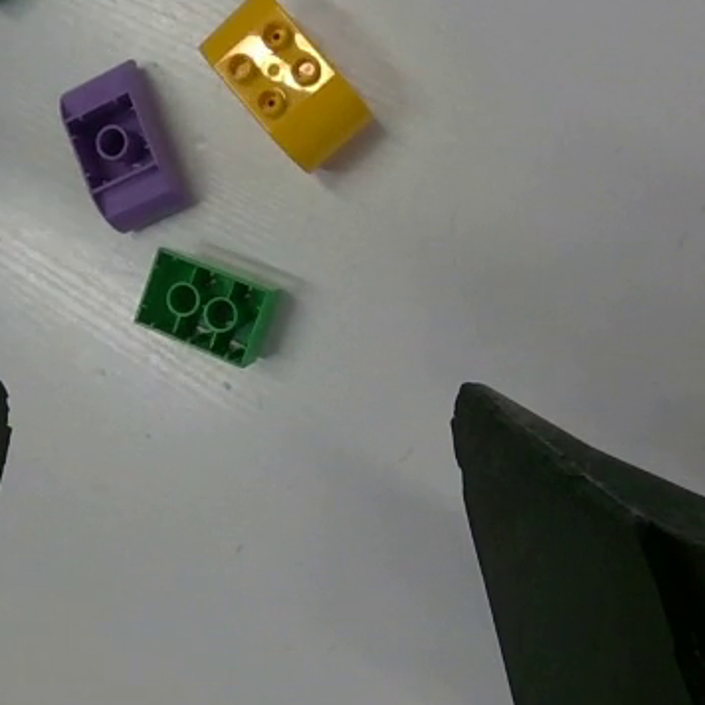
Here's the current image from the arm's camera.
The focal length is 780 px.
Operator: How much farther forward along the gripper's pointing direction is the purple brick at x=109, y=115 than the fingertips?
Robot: Looks like 6.6 inches.
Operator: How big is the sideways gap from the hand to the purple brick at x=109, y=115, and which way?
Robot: Close to 2.1 inches to the left.
